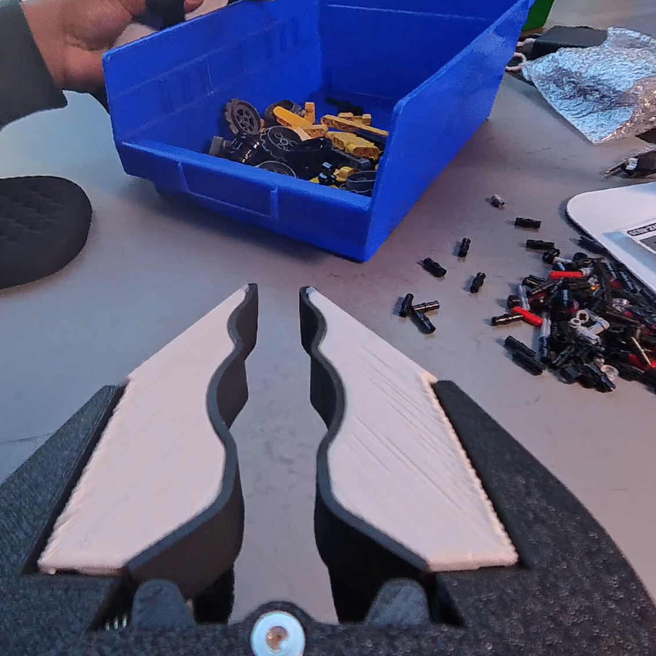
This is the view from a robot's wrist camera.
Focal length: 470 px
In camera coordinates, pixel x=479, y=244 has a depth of 328 mm.
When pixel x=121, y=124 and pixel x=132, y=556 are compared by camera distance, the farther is pixel x=121, y=124.
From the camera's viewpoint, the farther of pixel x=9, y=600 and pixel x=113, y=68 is pixel x=113, y=68.
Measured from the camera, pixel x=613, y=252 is 316 mm away.
